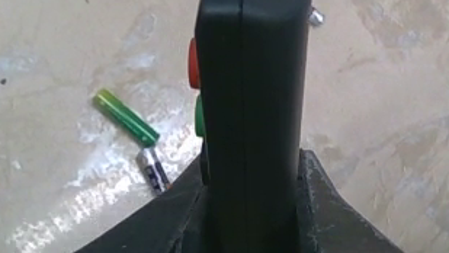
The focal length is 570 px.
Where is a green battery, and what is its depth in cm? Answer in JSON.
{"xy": [111, 105], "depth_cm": 31.9}
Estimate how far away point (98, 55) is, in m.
0.336
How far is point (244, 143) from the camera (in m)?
0.078
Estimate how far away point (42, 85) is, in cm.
31.8
